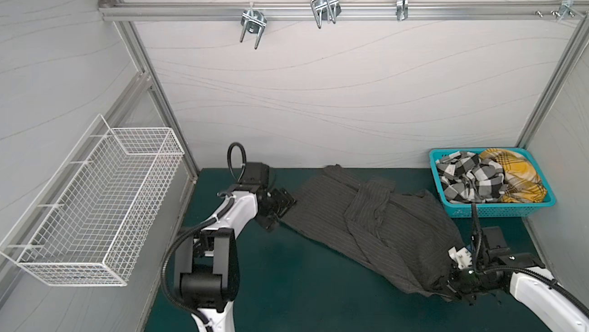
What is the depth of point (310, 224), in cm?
107.4
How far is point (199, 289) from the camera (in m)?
0.54
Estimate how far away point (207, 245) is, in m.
0.58
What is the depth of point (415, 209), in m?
1.09
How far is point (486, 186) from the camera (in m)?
1.05
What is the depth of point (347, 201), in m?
1.14
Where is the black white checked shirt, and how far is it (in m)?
(466, 177), 1.119 m
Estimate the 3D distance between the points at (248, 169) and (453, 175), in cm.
69.1
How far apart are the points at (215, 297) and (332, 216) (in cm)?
58.8
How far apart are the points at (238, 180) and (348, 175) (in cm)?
48.6
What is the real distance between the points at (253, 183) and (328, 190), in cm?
40.2
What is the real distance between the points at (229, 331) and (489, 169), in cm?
88.4
